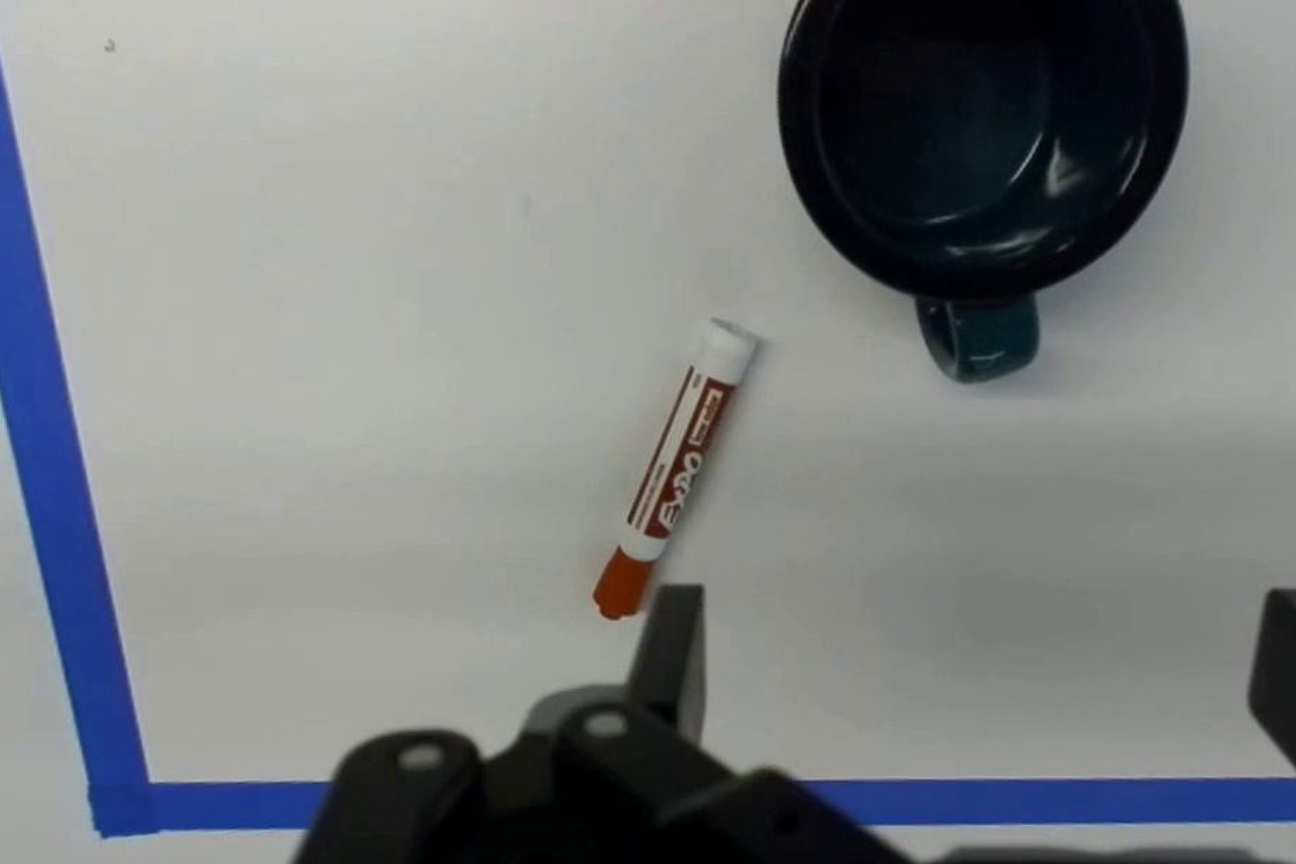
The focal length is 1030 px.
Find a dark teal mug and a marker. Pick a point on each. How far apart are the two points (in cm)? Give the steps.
Dark teal mug: at (956, 156), depth ≈ 33.3 cm
Marker: at (676, 471), depth ≈ 36.8 cm
Difference across the image ≈ 13.8 cm
Depth difference = 36.8 − 33.3 = 3.5 cm
Total distance = √(difference across the image² + depth difference²) = √(13.8² + 3.5²) = 14.2 cm
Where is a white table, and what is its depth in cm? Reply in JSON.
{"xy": [370, 352], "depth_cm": 36.1}
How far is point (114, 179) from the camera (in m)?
0.336
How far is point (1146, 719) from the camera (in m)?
0.436
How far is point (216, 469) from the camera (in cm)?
37.4
